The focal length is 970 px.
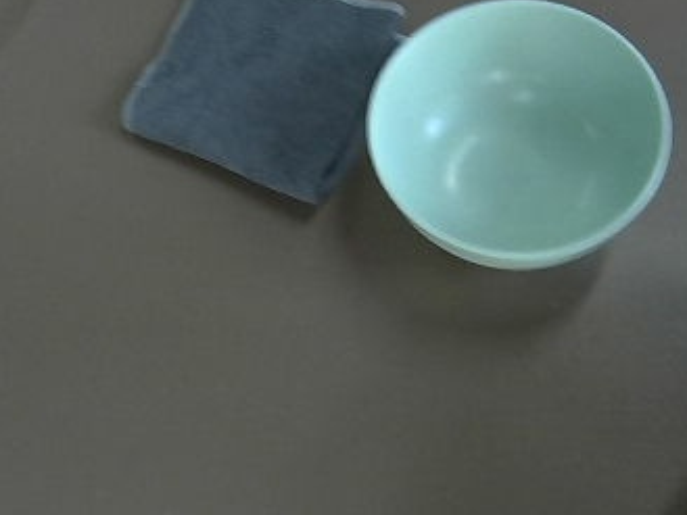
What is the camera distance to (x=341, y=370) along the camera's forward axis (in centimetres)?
46.3

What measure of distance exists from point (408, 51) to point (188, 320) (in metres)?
0.171

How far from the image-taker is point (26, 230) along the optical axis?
0.514m

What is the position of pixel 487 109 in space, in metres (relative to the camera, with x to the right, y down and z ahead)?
(0.072, -0.075, 0.491)

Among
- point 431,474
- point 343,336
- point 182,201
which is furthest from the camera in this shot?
point 182,201

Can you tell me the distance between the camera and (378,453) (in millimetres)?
444

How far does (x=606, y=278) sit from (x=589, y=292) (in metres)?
0.011

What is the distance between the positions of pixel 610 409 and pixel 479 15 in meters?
0.198

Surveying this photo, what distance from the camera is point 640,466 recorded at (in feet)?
1.408

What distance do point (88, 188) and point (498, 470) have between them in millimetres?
261

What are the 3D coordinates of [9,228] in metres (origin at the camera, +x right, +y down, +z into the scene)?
(-0.180, -0.016, 0.516)

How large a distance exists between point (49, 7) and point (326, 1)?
0.551 ft

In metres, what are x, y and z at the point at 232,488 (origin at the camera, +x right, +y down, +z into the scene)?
(-0.052, 0.108, 0.446)

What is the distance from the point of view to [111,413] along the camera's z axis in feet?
1.534

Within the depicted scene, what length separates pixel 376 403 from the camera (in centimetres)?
45.4

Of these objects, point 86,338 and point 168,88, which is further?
point 168,88

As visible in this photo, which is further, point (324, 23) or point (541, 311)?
point (324, 23)

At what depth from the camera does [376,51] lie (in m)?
0.527

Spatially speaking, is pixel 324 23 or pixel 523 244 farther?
pixel 324 23

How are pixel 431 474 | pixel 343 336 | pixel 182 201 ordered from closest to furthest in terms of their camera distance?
pixel 431 474, pixel 343 336, pixel 182 201

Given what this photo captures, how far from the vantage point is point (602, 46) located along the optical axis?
463 millimetres

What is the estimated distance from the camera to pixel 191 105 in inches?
20.64

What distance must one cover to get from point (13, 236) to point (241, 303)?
0.134 meters
